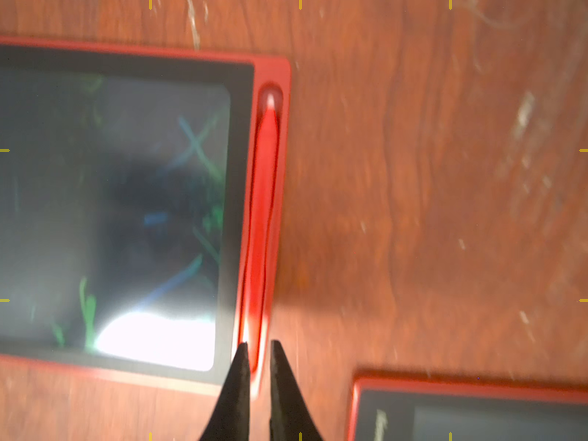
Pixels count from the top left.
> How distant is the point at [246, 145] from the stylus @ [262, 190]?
19 mm
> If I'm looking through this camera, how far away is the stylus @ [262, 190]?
106 mm
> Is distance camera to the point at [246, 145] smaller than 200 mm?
yes
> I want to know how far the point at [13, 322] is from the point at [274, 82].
164 mm
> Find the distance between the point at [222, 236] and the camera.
109 mm
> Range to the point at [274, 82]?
101 mm
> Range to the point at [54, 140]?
96 mm
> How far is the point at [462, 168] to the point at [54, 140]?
177 mm
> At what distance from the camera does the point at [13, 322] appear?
105 mm
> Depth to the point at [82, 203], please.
101 mm
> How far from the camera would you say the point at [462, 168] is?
115 mm
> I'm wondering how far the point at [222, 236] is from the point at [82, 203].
65 mm
